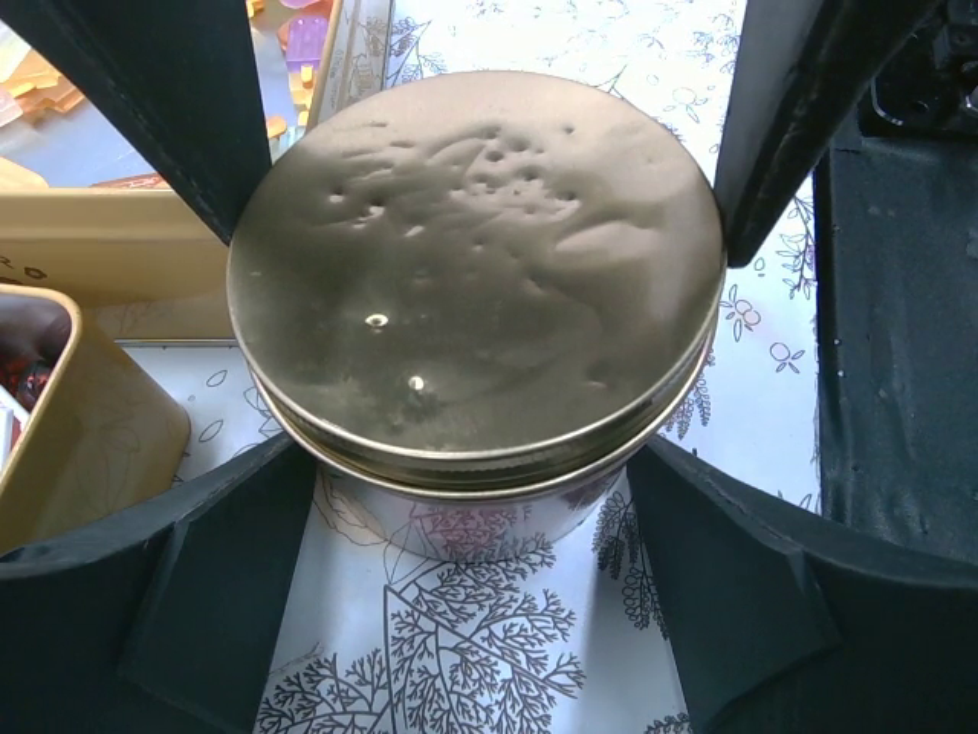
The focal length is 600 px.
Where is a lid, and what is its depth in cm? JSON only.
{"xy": [477, 266], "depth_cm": 9.2}
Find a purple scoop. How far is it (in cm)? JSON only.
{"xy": [307, 31], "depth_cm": 21.2}
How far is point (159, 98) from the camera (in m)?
0.09
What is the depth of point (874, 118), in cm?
21.1
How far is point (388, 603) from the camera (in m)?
0.14
